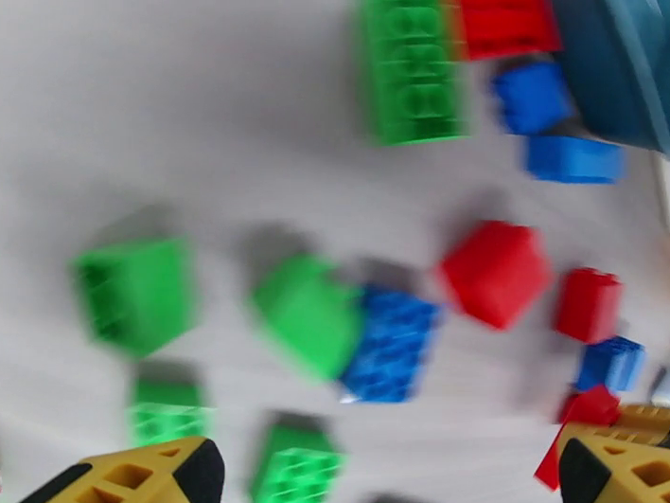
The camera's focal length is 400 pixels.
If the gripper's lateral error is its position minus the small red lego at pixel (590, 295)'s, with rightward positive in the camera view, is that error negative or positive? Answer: negative
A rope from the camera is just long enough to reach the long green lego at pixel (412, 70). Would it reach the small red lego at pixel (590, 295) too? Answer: no
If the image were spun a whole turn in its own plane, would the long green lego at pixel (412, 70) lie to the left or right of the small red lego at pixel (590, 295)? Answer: left
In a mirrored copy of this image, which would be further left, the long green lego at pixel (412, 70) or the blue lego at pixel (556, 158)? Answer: the blue lego
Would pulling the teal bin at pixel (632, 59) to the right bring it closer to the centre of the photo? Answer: no
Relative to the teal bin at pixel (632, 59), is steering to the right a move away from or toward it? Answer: toward
